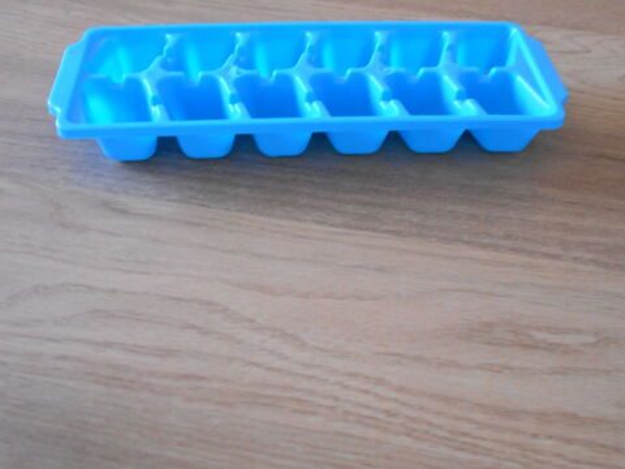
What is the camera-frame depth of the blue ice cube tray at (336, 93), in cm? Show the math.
Edges: (49, 97), (565, 87)
True span across the view ≈ 28.1 cm
Span in the image = √((565 - 49)² + (97 - 87)²) = 516 px
Focal length ≈ 700 px
Distance from the camera = focal length × true span / span in the image = 700 × 28.1 / 516 = 38.1 cm
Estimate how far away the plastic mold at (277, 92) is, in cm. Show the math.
Edges: (48, 99), (564, 86)
True span across the view ≈ 28.1 cm
Span in the image = √((564 - 48)² + (99 - 86)²) = 516 px
Distance from the camera = focal length × true span / span in the image = 700 × 28.1 / 516 = 38.1 cm
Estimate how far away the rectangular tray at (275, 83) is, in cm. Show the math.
Edges: (48, 96), (564, 86)
True span across the view ≈ 28.1 cm
Span in the image = √((564 - 48)² + (96 - 86)²) = 516 px
Distance from the camera = focal length × true span / span in the image = 700 × 28.1 / 516 = 38.1 cm
